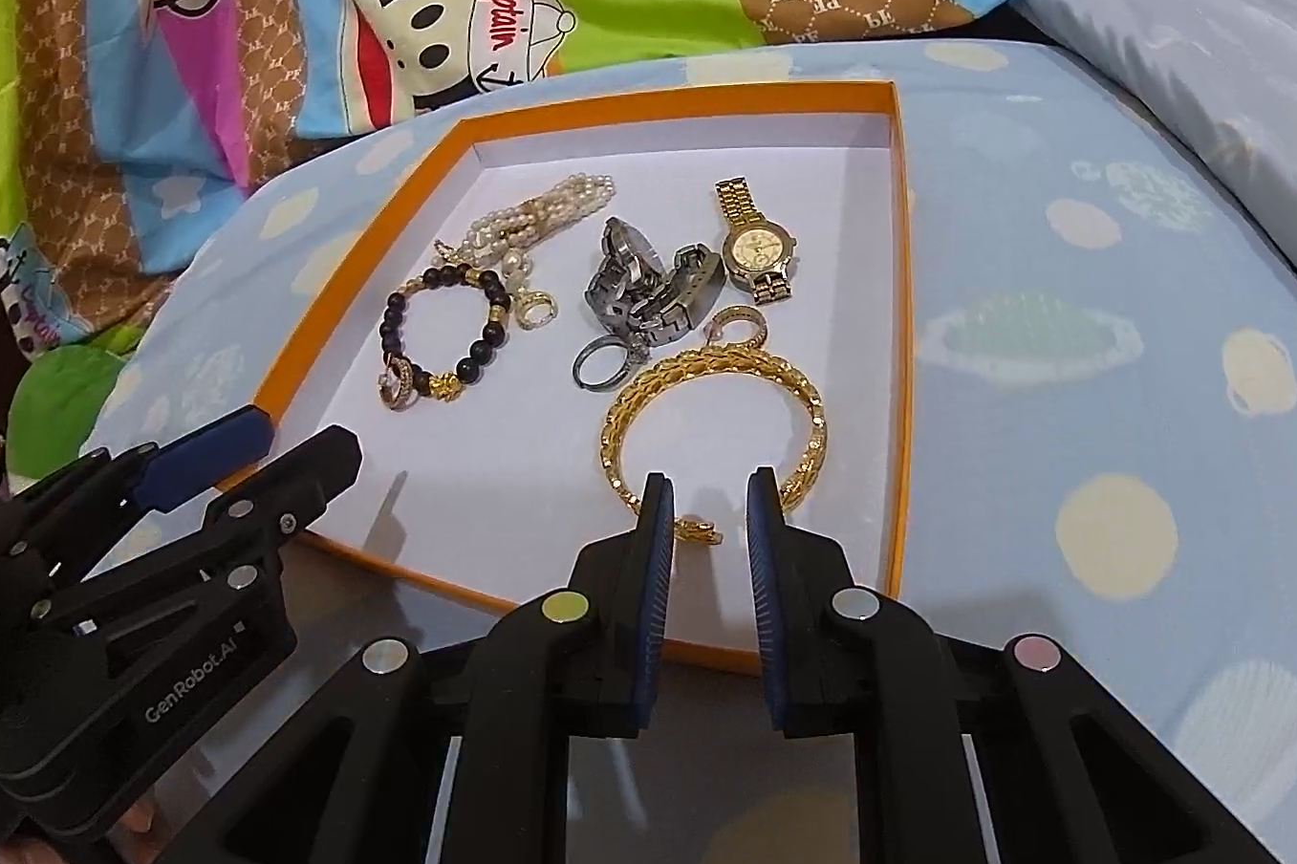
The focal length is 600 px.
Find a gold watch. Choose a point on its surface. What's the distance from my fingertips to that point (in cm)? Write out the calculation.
Where the fingertips would meet: at (720, 513), depth ≈ 12.9 cm
Gold watch: at (757, 251), depth ≈ 19.3 cm
Ahead = object depth - fingertip depth = 19.3 - 12.9 = 6.4 cm
Right of the fingertips ≈ 1.3 cm
Down from the fingertips ≈ -6.9 cm
Total distance = √(ahead² + right² + down²) = √(6.4² + 1.3² + (-6.9)²) = 9.5 cm
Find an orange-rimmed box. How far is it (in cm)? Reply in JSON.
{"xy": [475, 497], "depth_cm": 15.8}
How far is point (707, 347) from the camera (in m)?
0.177
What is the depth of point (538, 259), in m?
0.227
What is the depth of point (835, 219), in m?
0.211
